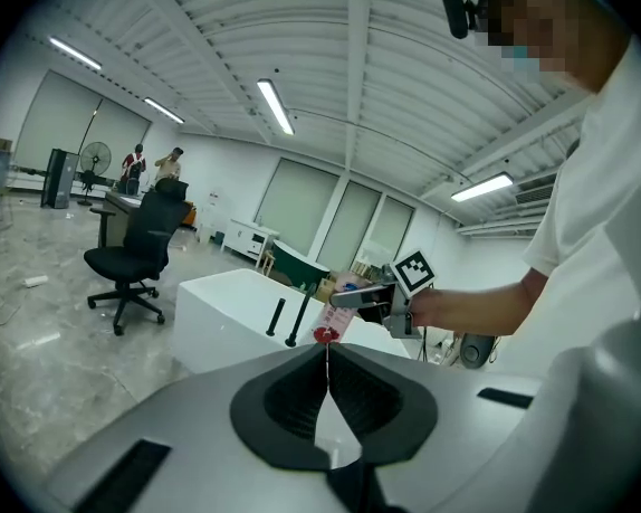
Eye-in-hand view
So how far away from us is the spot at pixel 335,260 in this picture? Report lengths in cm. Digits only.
382.0
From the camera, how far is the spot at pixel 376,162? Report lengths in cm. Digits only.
308.6
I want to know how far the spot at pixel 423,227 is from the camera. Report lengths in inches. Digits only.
137.2
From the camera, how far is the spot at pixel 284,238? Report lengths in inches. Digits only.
154.0
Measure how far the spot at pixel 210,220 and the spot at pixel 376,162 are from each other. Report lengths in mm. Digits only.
4011
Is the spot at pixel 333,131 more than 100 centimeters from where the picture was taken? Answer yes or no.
Yes
